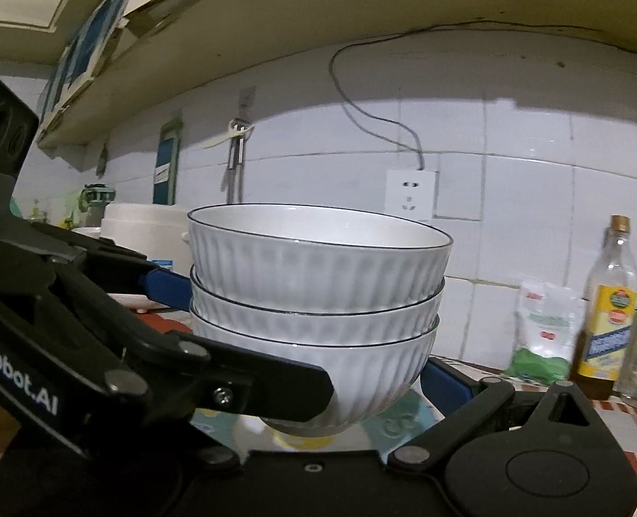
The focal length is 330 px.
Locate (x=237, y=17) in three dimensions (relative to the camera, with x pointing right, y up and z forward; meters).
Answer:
(-0.152, 0.469, 0.503)

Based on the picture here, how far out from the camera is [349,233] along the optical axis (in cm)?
19.0

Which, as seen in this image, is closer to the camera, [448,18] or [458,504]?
[458,504]

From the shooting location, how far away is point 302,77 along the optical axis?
0.65 meters

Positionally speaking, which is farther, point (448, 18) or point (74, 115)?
point (74, 115)

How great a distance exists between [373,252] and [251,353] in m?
0.04

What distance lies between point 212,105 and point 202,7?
1.179 feet

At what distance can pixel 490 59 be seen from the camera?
1.454 feet

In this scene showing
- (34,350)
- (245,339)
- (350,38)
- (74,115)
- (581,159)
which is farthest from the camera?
(74,115)

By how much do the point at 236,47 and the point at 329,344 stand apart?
75.3 centimetres

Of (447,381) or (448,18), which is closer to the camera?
(447,381)

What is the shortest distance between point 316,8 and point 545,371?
2.281 ft

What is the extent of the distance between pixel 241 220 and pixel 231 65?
0.74 m

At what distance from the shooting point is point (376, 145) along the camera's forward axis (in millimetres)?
569

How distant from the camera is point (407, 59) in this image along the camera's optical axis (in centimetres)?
52.5

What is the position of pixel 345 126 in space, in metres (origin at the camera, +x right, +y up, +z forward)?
(0.051, 0.253, 0.601)

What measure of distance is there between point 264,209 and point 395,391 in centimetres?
11.9

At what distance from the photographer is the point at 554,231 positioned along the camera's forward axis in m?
0.41

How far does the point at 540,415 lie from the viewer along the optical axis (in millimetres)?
63

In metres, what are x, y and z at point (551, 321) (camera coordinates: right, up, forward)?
(0.344, -0.085, 0.395)

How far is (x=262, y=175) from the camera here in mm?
712

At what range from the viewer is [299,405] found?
3.45 inches

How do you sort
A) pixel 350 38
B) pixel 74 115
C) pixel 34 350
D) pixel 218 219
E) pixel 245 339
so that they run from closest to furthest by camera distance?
pixel 34 350, pixel 245 339, pixel 218 219, pixel 350 38, pixel 74 115
